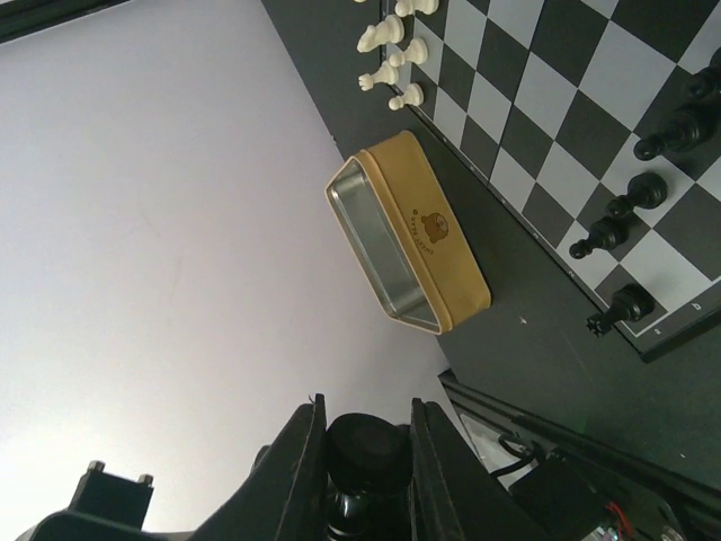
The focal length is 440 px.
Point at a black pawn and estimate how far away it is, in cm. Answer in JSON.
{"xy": [647, 186], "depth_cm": 18.0}
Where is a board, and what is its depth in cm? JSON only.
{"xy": [544, 92], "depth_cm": 21.3}
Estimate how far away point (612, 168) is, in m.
0.198
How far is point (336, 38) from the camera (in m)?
0.438
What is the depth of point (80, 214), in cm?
60.8
